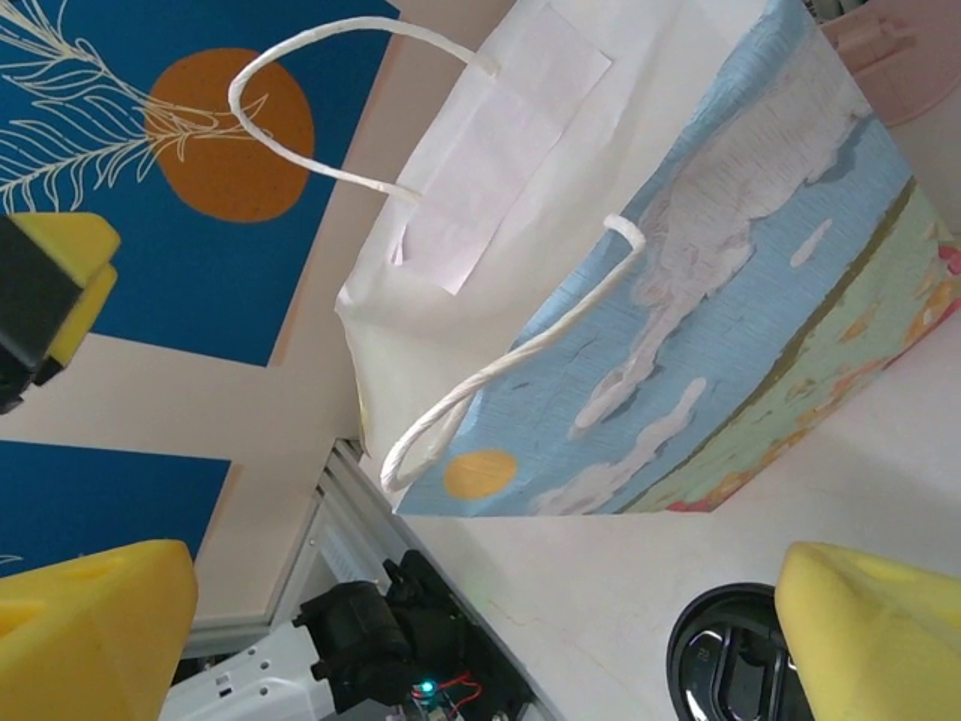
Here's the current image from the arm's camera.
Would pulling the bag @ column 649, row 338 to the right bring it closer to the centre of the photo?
No
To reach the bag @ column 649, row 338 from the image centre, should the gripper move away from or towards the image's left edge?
Away from
